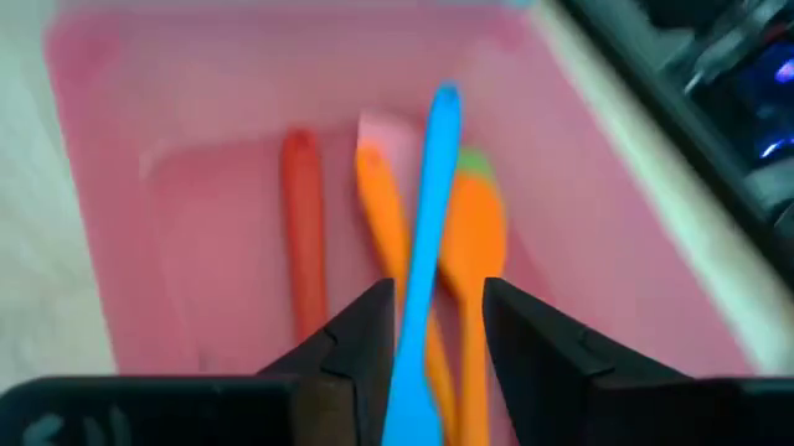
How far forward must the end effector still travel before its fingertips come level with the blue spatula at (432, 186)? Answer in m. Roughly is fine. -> 0.07 meters
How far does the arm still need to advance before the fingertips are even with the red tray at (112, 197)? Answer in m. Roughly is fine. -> 0.06 meters
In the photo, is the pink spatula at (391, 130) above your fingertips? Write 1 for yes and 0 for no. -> 1
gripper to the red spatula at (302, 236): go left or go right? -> left
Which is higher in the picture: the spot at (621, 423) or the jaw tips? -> the jaw tips
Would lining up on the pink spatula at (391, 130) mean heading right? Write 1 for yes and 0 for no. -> 0
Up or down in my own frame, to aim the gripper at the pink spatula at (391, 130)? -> up
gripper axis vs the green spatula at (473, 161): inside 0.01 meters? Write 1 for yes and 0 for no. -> 0
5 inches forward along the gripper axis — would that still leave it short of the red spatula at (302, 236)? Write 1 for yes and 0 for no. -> 0
